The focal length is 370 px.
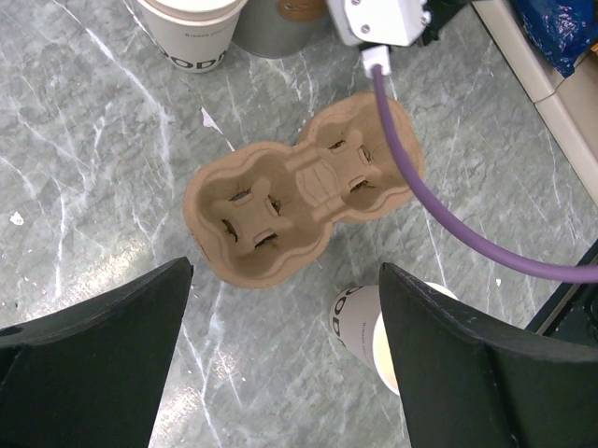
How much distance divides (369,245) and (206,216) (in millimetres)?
186

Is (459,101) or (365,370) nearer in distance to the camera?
(365,370)

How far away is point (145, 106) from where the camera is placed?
1.070ft

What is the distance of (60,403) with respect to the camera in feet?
0.230

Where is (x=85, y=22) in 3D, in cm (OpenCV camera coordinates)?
(-18.4, -17.7, 31.4)

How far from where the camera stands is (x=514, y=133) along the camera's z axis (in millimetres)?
471

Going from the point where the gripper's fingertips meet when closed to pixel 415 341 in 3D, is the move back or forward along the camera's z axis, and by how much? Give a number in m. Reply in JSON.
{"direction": "back", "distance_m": 0.045}

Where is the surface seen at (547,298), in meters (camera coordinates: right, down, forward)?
(0.327, 0.094, 0.474)

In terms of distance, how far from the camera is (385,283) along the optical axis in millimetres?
141

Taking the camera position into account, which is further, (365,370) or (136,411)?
(365,370)

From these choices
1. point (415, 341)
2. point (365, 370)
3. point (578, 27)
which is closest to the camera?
point (415, 341)

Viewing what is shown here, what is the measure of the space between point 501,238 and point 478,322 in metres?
0.425

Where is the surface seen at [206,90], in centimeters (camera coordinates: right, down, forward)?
(-8.6, -12.9, 34.5)

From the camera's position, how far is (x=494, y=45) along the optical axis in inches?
18.48

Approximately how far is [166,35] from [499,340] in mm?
280

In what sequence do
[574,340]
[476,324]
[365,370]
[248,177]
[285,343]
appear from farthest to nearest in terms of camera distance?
[574,340], [365,370], [285,343], [248,177], [476,324]

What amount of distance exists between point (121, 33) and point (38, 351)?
1.124 ft

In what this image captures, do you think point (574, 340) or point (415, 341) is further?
point (574, 340)

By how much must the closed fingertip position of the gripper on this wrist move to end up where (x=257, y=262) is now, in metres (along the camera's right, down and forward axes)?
(-0.027, 0.012, 0.151)

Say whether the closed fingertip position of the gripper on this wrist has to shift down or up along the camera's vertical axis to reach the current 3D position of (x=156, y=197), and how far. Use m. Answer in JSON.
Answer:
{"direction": "up", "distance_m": 0.043}

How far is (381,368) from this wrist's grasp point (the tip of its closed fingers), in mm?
159

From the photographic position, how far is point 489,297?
0.442 metres

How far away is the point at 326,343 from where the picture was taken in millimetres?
370

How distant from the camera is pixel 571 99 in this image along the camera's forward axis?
0.480m

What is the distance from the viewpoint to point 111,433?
0.090 m

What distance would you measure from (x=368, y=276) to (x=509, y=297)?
0.665 ft

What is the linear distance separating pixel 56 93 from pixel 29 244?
0.416 ft
